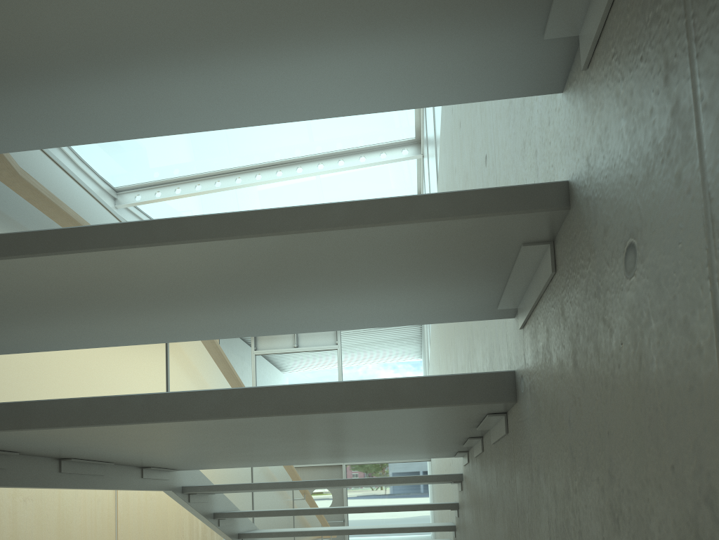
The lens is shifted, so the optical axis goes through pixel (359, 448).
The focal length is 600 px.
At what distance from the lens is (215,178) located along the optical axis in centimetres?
860

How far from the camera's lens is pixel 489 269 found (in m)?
0.98

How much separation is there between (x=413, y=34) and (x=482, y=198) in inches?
8.1

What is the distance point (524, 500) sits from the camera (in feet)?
4.07

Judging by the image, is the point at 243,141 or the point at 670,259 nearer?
the point at 670,259

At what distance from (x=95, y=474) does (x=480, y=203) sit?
206cm

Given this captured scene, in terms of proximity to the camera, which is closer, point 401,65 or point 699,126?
point 699,126

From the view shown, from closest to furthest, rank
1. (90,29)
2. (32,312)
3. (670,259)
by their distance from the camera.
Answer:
(670,259), (90,29), (32,312)

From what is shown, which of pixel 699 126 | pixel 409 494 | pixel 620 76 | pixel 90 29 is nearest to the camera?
pixel 699 126

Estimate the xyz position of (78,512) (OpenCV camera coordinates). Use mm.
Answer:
(-3673, 829, 7812)

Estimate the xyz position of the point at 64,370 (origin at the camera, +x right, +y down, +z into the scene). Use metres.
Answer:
(-1.12, -0.30, 2.25)

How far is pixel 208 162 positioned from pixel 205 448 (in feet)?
24.8

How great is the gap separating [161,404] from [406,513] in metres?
11.8

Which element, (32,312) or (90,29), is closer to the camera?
(90,29)

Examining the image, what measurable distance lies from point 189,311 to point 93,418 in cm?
43

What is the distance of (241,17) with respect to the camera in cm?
64

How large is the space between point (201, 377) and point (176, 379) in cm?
40

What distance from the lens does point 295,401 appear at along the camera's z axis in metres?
1.33

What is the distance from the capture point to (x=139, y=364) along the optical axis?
2870 mm

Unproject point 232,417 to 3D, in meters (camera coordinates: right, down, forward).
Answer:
(-0.28, -0.07, 1.34)

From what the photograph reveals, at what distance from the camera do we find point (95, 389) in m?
2.47

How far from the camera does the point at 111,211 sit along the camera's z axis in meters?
2.66

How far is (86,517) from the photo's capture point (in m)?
8.02
